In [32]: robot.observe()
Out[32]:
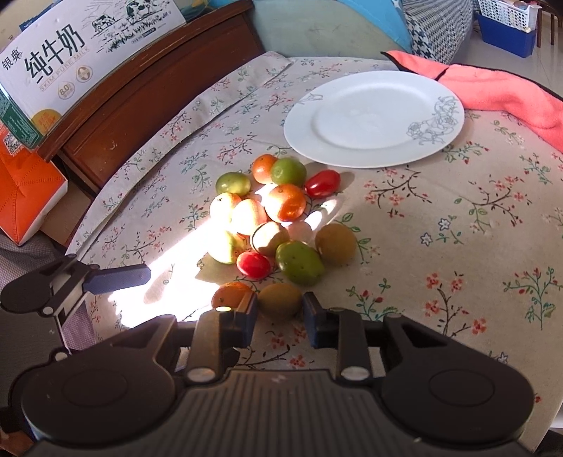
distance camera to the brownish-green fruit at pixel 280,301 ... 14.2 centimeters
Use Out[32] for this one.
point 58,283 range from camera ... 13.2 centimeters
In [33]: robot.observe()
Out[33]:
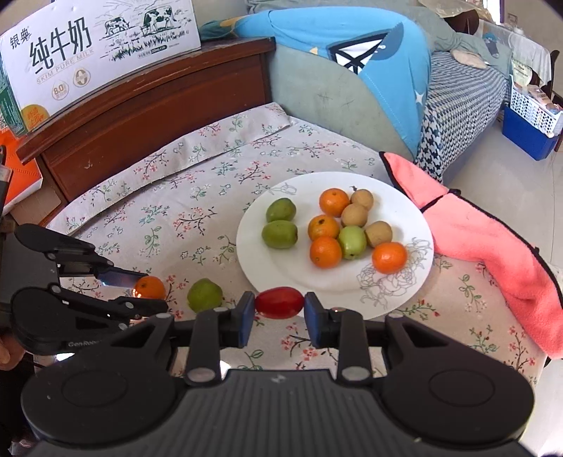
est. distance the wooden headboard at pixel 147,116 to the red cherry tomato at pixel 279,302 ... 38.2 centimeters
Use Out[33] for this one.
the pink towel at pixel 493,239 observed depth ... 19.5 centimeters
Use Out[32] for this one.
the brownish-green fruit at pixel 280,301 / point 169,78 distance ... 42.5 centimeters
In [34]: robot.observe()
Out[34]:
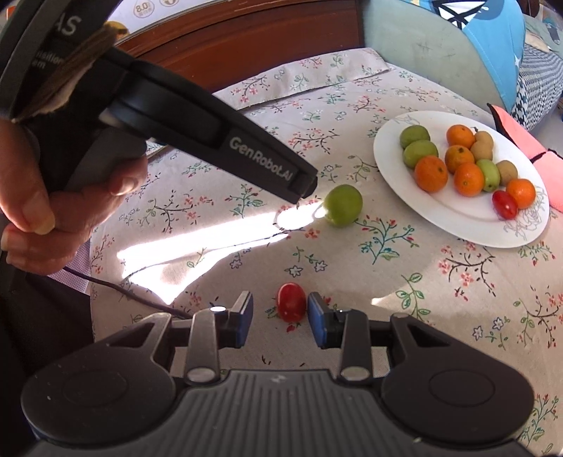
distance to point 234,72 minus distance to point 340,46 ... -5.4 centimeters
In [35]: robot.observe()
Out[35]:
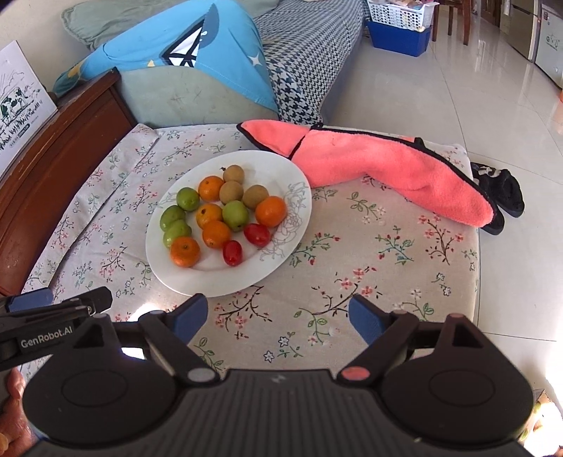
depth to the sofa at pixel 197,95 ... 39.8 centimeters
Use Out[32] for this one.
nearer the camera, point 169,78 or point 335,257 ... point 335,257
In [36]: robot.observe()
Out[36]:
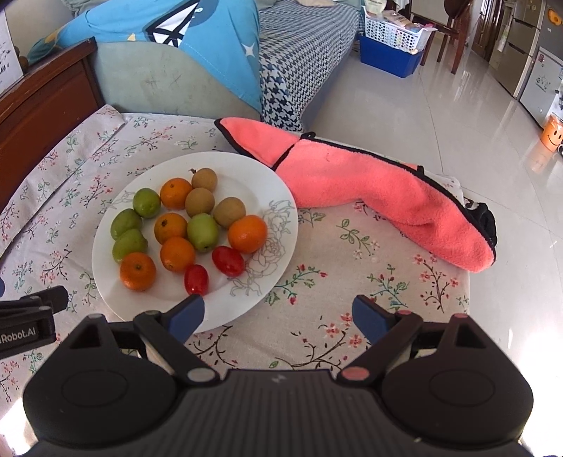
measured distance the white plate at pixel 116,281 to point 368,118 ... 106.2 centimeters
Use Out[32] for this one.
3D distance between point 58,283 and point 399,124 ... 33.2 centimeters
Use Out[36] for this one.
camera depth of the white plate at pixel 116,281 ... 20.0 centimeters
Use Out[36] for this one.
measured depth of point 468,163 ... 82.8 centimeters
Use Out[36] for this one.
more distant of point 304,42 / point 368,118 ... point 368,118
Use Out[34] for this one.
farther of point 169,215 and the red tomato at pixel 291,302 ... point 169,215
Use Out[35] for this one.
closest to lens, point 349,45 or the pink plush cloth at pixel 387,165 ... the pink plush cloth at pixel 387,165
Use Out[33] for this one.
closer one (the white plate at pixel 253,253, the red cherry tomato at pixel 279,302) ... the red cherry tomato
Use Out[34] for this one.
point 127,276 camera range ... 22.0 centimeters
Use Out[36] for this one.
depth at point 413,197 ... 22.2 centimeters
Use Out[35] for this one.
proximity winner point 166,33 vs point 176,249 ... point 176,249
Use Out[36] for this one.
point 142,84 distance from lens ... 34.1 centimeters
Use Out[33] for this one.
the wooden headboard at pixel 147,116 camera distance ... 35.6 centimeters
